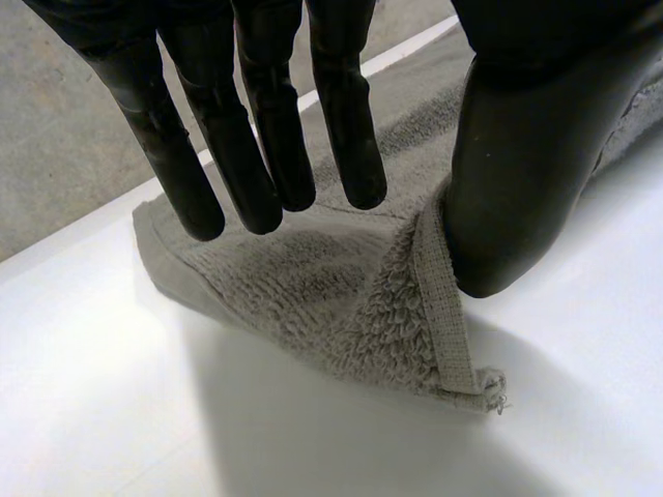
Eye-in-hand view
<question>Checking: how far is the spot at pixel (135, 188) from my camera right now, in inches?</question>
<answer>About 23.1 in from the camera.</answer>
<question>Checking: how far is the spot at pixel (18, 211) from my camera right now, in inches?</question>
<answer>About 21.4 in from the camera.</answer>
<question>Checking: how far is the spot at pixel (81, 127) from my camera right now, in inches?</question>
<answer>About 21.5 in from the camera.</answer>
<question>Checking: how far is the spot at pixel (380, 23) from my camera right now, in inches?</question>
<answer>About 27.3 in from the camera.</answer>
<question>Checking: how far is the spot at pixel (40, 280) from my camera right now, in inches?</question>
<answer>About 14.4 in from the camera.</answer>
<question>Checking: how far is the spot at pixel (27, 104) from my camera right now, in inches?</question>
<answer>About 20.2 in from the camera.</answer>
